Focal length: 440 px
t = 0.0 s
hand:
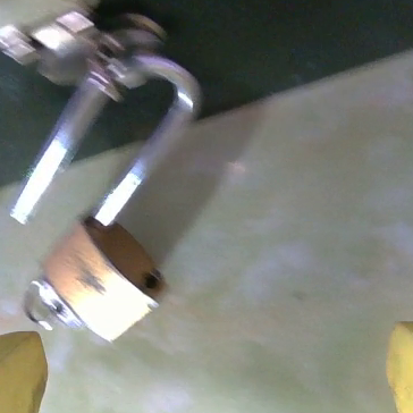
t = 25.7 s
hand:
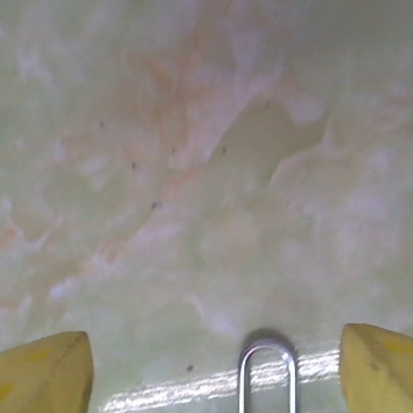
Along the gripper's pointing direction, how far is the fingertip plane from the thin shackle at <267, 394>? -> 2.3 in
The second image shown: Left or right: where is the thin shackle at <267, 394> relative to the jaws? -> Right
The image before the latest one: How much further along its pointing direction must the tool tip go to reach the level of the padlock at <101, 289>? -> 1.0 in
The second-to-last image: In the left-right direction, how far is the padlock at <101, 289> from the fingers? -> Left by 1.2 in
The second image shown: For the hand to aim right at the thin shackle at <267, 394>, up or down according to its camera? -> Down
